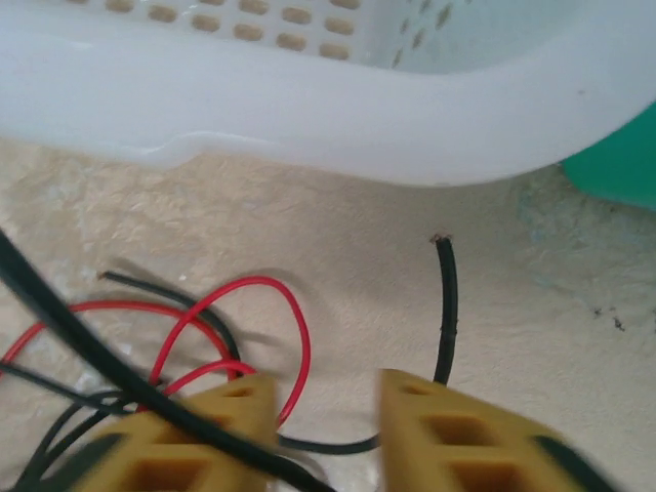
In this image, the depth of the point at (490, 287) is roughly 0.153 meters.
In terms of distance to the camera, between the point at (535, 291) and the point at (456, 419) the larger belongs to the point at (535, 291).
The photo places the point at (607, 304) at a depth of 0.153 meters.
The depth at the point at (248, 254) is 0.152 meters.
